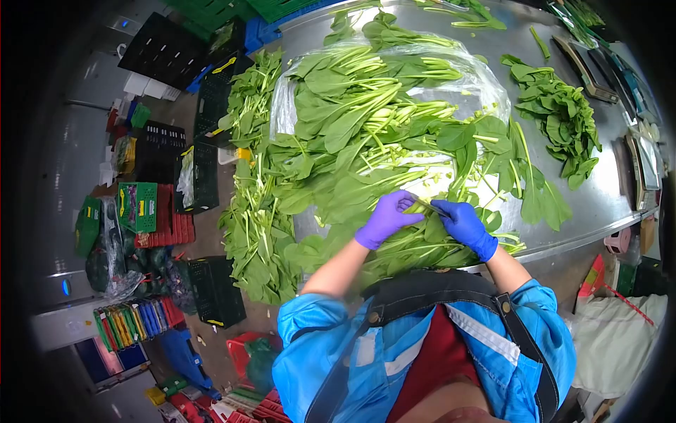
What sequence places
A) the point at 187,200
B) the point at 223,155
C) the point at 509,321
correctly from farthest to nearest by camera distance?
the point at 187,200, the point at 223,155, the point at 509,321

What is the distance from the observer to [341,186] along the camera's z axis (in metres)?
0.519

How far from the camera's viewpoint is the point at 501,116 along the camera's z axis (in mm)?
435

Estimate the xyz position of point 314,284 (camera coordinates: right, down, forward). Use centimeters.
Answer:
(-6.1, 10.7, 38.6)

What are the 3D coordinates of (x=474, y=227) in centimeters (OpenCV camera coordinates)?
(23.4, 0.4, 35.3)

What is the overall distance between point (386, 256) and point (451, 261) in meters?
0.164

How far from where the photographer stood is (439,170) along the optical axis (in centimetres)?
51.1

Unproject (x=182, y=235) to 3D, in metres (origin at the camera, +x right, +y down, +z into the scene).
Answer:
(-1.551, 0.091, 1.612)

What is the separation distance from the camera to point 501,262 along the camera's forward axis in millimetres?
328

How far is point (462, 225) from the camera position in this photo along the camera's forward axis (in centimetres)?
36.0

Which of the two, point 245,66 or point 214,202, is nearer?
point 245,66

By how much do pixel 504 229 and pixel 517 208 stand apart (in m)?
0.073

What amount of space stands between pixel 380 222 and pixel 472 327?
24.7 centimetres

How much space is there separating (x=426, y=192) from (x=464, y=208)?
0.559 feet

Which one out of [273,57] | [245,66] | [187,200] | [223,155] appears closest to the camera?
[273,57]

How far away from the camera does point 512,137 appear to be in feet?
1.405

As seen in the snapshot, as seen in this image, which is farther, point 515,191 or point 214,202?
point 214,202

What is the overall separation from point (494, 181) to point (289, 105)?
644mm

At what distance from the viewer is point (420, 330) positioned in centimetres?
20.9

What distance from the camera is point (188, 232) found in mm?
1693

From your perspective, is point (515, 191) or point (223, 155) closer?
point (515, 191)

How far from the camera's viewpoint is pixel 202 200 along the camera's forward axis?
57.87 inches

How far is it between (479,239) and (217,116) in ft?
5.488
